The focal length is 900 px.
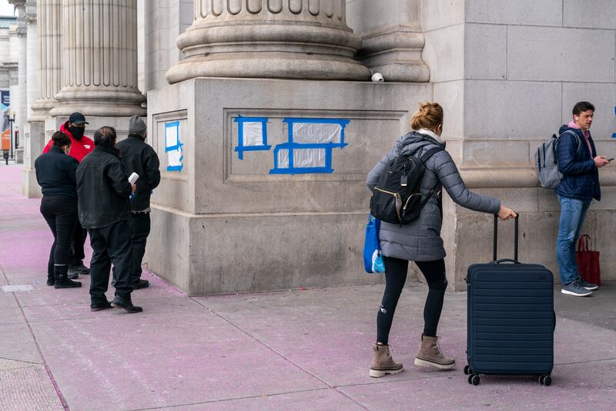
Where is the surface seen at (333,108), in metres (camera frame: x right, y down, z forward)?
(0.27, -1.05, 9.66)

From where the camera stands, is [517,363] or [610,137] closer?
[517,363]

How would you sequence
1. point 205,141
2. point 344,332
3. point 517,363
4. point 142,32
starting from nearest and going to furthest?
point 517,363, point 344,332, point 205,141, point 142,32

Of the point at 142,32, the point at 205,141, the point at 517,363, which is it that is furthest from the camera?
the point at 142,32

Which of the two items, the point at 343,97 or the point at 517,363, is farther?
the point at 343,97

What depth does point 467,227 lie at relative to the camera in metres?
9.41

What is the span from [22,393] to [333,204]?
474cm

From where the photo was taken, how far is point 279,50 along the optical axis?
383 inches

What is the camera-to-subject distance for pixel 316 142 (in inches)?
380

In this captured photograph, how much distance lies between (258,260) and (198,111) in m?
1.65

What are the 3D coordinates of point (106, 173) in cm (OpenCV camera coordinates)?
(-187, -30, 833)

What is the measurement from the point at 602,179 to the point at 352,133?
2852 mm

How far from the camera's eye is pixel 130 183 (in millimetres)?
8500

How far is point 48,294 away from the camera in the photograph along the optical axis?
30.7 feet

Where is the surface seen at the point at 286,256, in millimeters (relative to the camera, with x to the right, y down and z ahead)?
(-231, 534, 9422)

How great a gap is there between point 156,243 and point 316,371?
182 inches

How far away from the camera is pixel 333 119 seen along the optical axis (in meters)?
9.73

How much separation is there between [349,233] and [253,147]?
1.39 metres

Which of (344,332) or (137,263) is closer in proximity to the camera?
(344,332)

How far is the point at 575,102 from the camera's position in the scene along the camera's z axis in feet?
32.9

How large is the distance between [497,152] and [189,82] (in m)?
3.37

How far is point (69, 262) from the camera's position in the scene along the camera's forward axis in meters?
10.4

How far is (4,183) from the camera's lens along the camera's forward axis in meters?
33.8
